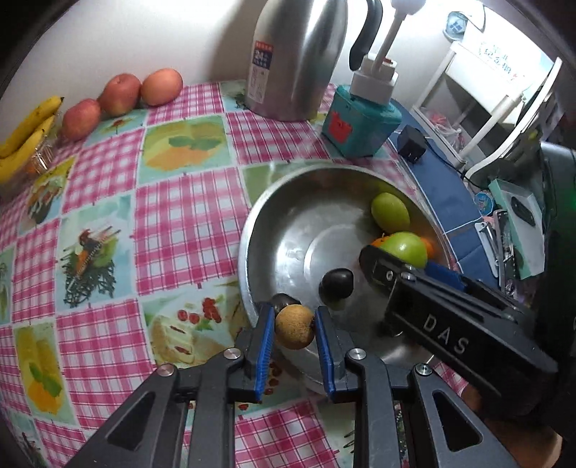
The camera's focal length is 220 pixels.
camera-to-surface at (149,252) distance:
17 centimeters
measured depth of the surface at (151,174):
20 centimeters
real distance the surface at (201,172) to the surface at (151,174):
6 centimeters
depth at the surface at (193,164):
22 centimeters
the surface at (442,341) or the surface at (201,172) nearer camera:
The surface at (442,341)
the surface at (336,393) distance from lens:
6 centimeters
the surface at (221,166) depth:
23 centimeters
